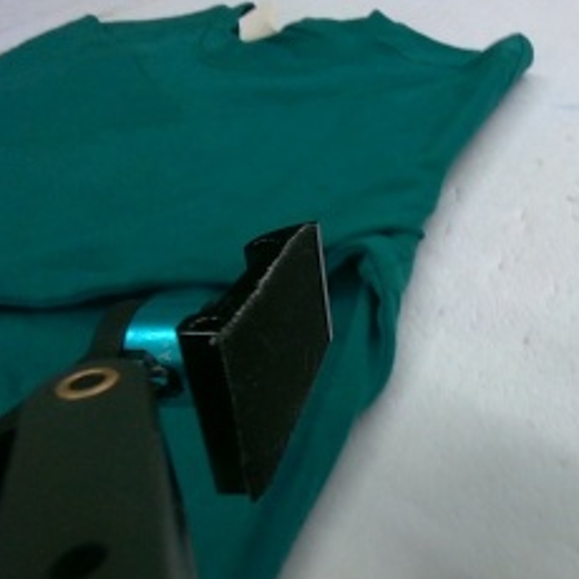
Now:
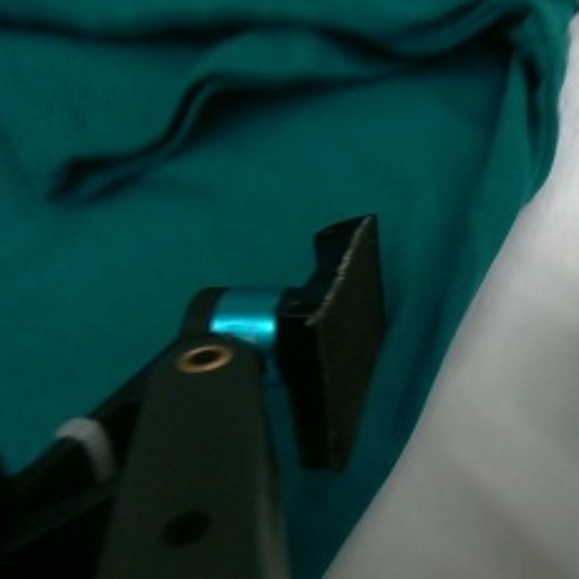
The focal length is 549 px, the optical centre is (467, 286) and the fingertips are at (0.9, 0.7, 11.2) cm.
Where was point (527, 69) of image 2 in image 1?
[370, 293]
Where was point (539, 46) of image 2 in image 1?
[375, 276]
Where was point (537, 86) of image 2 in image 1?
[377, 307]
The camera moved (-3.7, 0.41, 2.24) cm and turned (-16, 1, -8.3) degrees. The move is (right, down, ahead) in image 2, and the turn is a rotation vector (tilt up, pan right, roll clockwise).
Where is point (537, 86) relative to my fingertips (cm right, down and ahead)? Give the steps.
Match in image 1: (377, 307)
Lens distortion: small
With the camera's turn undone = (377, 307) rotated by (16, -1, 8.3) degrees = (373, 137)
Disparity in x = 373 - 537 = -164 px
Pixels from centre = 373 - 467 = -94 px
Depth = (focal length × move right - pixels from centre × move ahead) / disparity = (549 × (-3.7) - (-94) × 2.24) / (-164) = (-2031.3 - (-210.56)) / (-164) = -1820.74 / (-164) = 11.1 cm
Right of the camera = (x - centre x) × depth / focal length = (537 - 467) × 11.1 / 549 = 1.4 cm
Down from the camera = (y - centre y) × depth / focal length = (86 - 286) × 11.1 / 549 = -4.0 cm
Offset = (right, down, depth) - fingertips = (1.4, -4.0, 11.1) - (0.9, 0.7, 11.2) = (0.5, -4.7, -0.1) cm
If I closed now, would that point be between the fingertips? no
